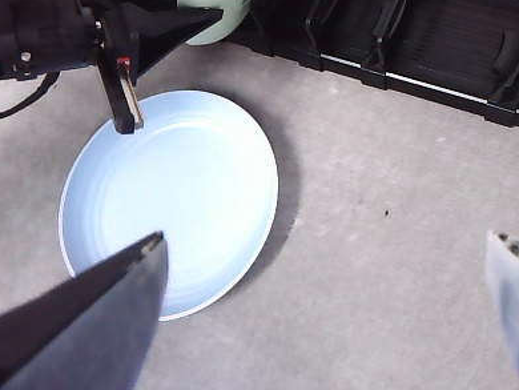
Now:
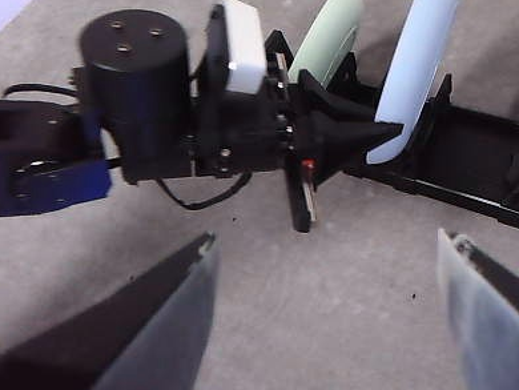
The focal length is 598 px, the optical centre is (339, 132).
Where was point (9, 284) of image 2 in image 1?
out of view
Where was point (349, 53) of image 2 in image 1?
out of view
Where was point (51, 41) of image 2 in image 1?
out of view
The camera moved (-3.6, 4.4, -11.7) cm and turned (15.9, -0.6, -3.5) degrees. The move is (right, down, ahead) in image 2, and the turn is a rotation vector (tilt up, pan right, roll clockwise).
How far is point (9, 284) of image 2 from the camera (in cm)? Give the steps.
Match in image 1: out of view, so can't triangulate
Estimated depth: about 66.2 cm
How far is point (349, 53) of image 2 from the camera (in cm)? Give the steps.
Match in image 1: out of view, so can't triangulate
Estimated depth: about 66.3 cm
